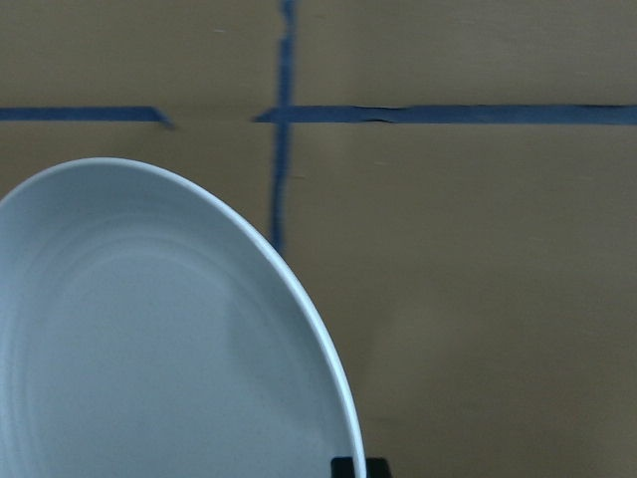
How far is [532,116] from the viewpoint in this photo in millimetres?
234

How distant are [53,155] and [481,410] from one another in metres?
0.31

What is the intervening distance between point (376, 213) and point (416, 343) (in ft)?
0.24

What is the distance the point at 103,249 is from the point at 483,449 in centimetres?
20.7

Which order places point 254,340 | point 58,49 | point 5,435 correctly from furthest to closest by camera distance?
point 58,49
point 5,435
point 254,340

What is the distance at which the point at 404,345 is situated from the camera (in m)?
0.25

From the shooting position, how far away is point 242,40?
276 mm

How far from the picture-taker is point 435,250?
245 mm

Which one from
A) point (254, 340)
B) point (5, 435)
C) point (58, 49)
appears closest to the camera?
point (254, 340)

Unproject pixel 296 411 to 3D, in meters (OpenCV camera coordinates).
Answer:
(-0.009, 0.064, 0.168)

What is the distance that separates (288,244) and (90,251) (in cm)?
10.7

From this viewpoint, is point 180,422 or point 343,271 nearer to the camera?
point 180,422

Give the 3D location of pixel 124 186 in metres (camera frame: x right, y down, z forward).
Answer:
(-0.077, -0.020, 0.182)

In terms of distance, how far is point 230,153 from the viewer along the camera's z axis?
0.28 m

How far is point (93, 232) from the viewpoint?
0.637 feet

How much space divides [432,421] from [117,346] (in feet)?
0.52

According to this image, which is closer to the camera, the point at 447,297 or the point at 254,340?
the point at 254,340

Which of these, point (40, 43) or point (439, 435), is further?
point (40, 43)

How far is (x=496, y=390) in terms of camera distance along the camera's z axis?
233 mm

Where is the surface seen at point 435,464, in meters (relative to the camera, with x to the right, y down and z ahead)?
(0.060, 0.118, 0.239)

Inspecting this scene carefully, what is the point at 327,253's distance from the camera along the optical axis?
262 mm

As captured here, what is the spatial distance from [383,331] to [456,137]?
0.11 m

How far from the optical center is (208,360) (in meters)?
0.18
